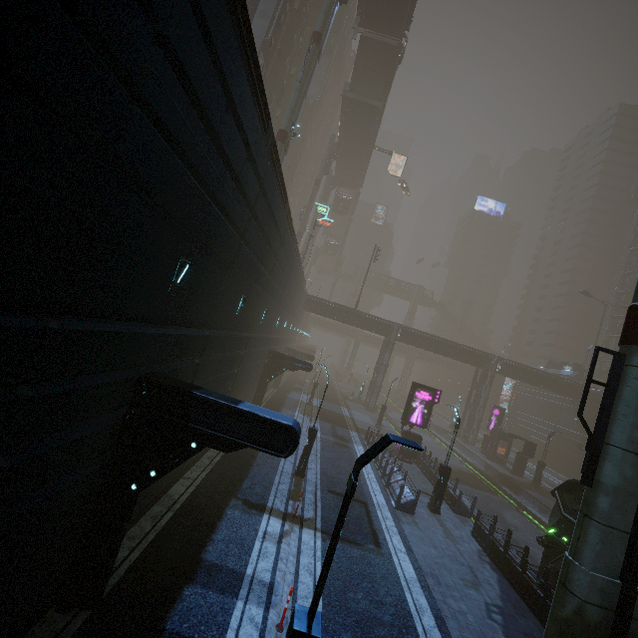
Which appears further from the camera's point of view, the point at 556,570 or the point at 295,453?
the point at 295,453

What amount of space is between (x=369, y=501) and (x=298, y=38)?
156ft

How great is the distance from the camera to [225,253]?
936cm

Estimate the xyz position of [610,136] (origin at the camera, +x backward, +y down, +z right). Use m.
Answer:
(-75.00, -43.01, 68.55)

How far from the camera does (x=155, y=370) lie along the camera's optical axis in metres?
7.43

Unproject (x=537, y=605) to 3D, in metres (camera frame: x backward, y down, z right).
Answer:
(-11.23, 10.09, 7.70)

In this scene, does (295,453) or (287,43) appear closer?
(295,453)

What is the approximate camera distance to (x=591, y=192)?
74.7 m

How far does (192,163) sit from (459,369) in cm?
8065

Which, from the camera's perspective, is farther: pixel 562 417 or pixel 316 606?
pixel 562 417

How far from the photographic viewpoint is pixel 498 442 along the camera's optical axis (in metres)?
35.8

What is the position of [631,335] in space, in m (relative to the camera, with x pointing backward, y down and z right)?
(-8.07, 0.42, 7.91)

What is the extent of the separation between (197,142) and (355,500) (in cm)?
1585

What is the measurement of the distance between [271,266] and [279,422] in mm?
10562

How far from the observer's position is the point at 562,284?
75.1 m

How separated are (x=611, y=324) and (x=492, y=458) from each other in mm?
40082

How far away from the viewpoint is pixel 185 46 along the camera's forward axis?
4934mm

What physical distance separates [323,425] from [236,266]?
2014cm

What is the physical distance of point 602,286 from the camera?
72.2 meters

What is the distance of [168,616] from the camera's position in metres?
7.02

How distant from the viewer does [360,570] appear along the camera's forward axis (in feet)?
34.6

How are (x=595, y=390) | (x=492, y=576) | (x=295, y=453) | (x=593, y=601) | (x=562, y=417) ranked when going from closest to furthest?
(x=593, y=601) < (x=492, y=576) < (x=295, y=453) < (x=595, y=390) < (x=562, y=417)

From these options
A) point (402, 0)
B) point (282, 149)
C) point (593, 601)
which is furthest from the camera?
point (402, 0)
